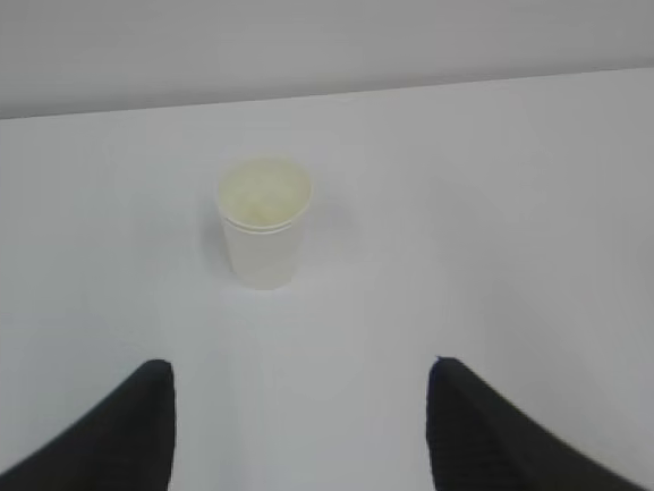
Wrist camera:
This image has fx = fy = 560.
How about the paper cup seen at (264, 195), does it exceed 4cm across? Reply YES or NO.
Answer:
YES
